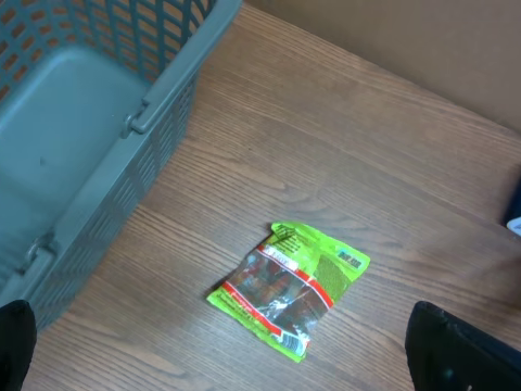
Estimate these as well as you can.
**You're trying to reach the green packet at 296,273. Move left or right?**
Right.

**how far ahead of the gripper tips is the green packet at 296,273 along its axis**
0.29 m.

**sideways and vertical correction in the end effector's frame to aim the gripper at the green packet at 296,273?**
0.10 m right; 0.21 m down.

